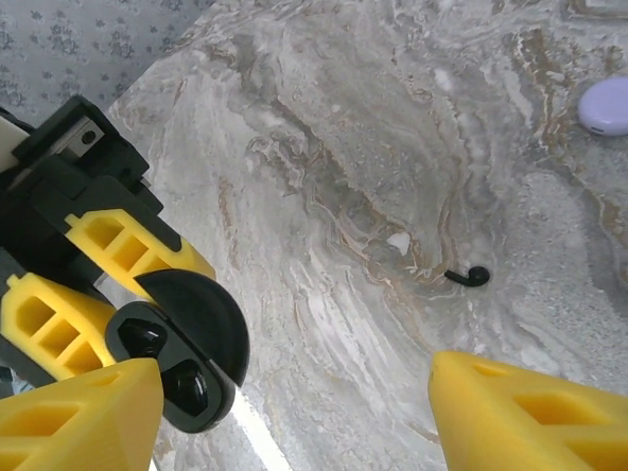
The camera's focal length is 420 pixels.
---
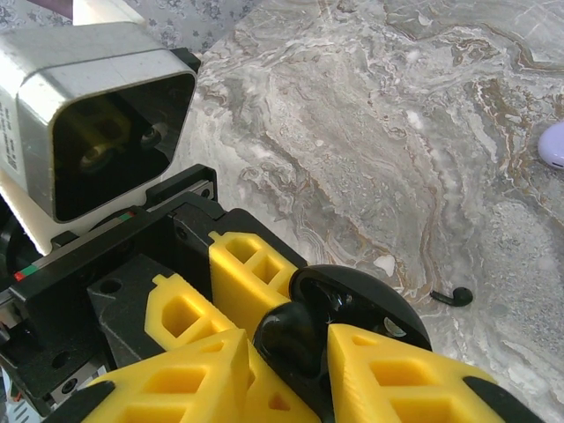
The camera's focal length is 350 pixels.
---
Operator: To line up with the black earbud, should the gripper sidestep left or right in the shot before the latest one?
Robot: right
